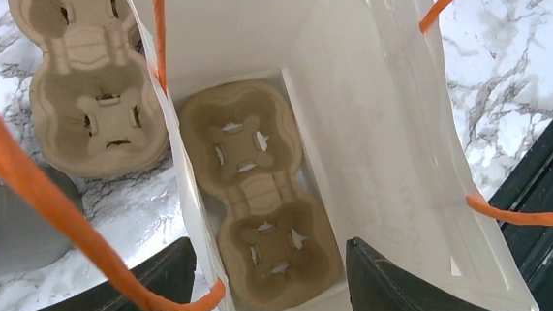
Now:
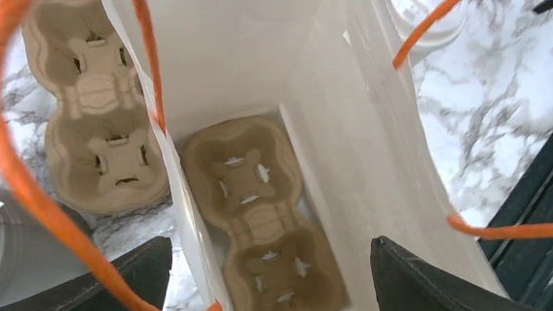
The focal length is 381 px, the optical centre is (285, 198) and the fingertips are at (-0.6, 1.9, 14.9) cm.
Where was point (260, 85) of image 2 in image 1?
[263, 46]
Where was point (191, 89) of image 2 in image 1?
[190, 47]
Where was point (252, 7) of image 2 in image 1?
out of view
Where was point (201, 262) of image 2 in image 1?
[204, 239]
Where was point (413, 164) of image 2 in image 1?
[430, 138]
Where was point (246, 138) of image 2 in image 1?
[245, 102]
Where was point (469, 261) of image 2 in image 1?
[484, 243]
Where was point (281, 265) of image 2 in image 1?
[276, 237]
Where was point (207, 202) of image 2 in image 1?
[203, 169]
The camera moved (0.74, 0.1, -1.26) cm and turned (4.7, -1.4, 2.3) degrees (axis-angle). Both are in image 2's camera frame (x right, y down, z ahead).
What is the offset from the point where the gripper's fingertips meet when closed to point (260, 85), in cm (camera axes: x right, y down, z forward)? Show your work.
Match in image 1: (263, 46)
Lens distortion: small
Corrected for the turn = (263, 46) rotated by (-4.7, 1.4, -2.3) degrees = (268, 82)
Disparity in x = 268 - 260 = 8 px, too small to triangulate
Estimated depth ≈ 31.0 cm
Right of the camera = (x - centre x) × depth / focal length = (260 - 285) × 31.0 / 381 = -2.0 cm
Down from the camera = (y - centre y) × depth / focal length = (85 - 198) × 31.0 / 381 = -9.2 cm
Offset = (right, down, depth) - fingertips = (-2.0, -9.2, 31.0) - (-0.6, 1.9, 14.9) = (-1.4, -11.1, 16.1) cm
If I closed now, would that point be between the fingertips? no
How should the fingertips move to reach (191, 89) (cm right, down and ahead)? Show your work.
Match in image 1: (190, 47)
Lens distortion: small
Corrected for the turn = (190, 47) rotated by (-4.7, 1.4, -2.3) degrees = (197, 86)
Disparity in x = 197 - 191 = 6 px, too small to triangulate
Estimated depth ≈ 27.3 cm
Right of the camera = (x - centre x) × depth / focal length = (191 - 285) × 27.3 / 381 = -6.7 cm
Down from the camera = (y - centre y) × depth / focal length = (89 - 198) × 27.3 / 381 = -7.8 cm
Offset = (right, down, depth) - fingertips = (-6.7, -7.8, 27.3) - (-0.6, 1.9, 14.9) = (-6.1, -9.7, 12.4) cm
If I closed now, would that point be between the fingertips? no
